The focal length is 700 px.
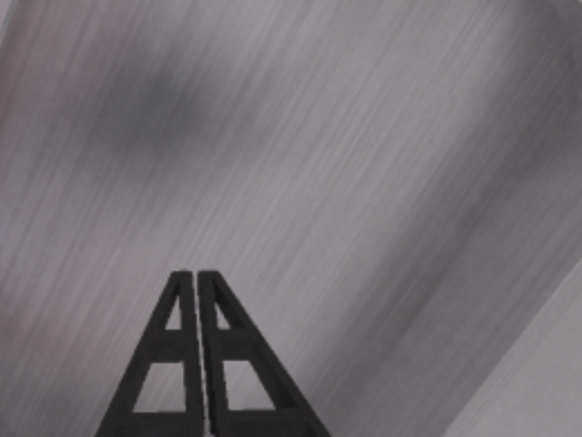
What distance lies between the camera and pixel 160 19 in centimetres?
14.9

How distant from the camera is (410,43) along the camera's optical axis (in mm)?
166

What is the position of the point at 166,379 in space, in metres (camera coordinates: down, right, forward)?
(0.044, -0.035, 0.200)

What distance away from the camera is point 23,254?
17.0 centimetres

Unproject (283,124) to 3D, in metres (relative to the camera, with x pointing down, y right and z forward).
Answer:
(-0.023, -0.002, 0.169)

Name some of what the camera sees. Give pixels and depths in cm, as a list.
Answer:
- tray (254, 149): 17.0 cm

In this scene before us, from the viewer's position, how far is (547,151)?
0.604ft

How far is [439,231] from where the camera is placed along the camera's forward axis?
0.637ft

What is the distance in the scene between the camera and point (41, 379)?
0.191 meters

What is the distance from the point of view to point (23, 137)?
15.5cm

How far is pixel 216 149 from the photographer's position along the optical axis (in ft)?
0.550
